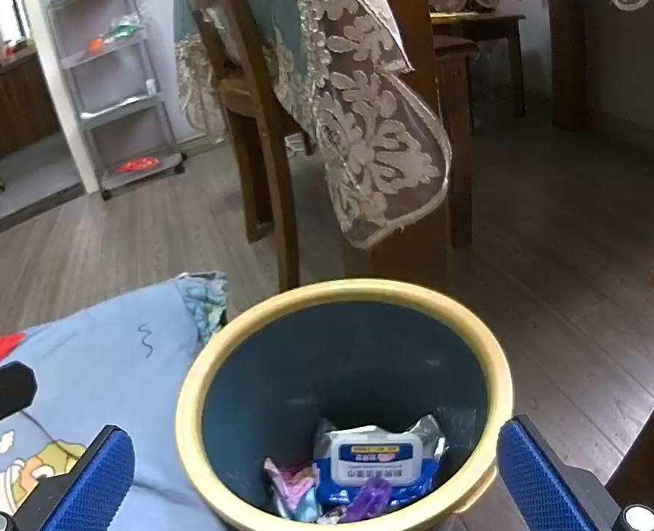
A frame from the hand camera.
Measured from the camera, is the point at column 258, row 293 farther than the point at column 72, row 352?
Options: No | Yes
Yes
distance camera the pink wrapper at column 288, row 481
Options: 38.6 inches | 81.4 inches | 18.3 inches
18.3 inches
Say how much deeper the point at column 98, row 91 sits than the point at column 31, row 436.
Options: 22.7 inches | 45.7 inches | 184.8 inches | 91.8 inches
45.7 inches
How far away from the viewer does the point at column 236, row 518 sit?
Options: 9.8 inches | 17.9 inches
9.8 inches
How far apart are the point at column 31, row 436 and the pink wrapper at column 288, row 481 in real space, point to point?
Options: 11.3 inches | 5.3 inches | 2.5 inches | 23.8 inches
11.3 inches
